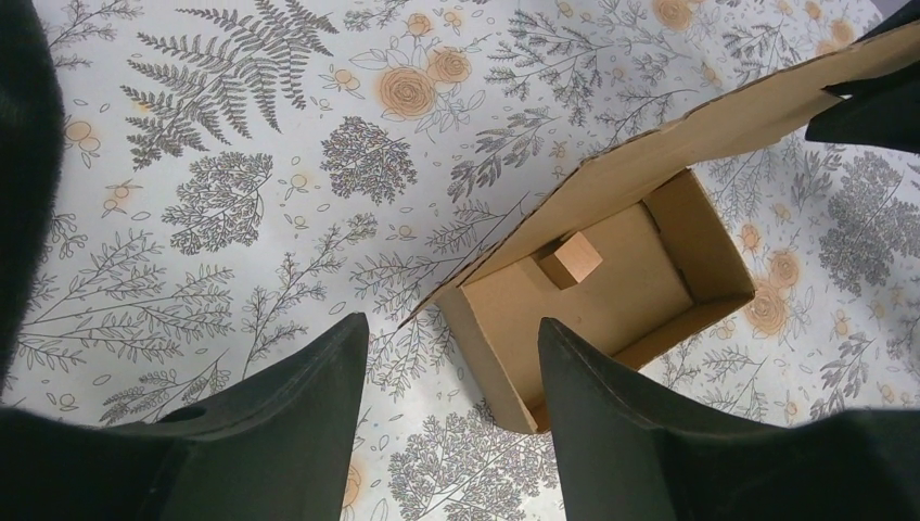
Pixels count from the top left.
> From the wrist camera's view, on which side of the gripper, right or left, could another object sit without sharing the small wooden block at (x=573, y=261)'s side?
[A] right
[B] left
B
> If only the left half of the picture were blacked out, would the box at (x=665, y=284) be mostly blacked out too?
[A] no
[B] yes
A
